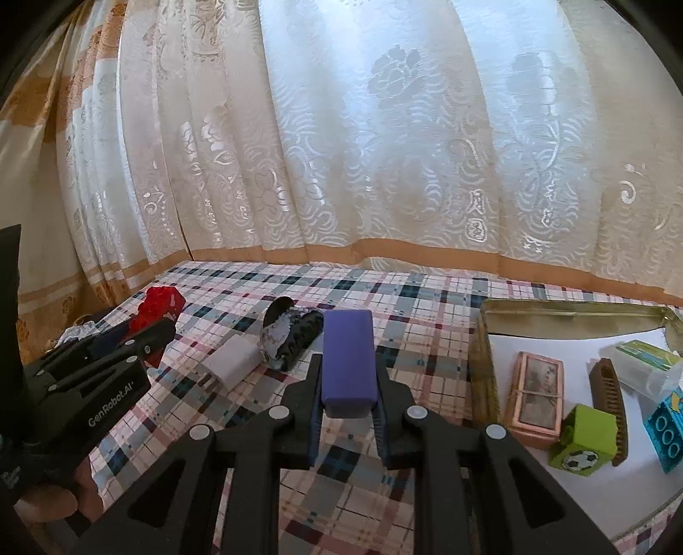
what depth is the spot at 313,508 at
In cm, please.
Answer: about 11.7 cm
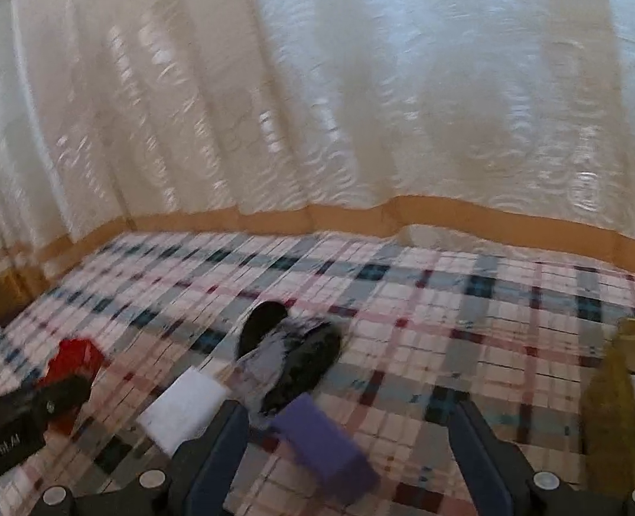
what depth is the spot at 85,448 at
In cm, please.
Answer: about 17.5 cm
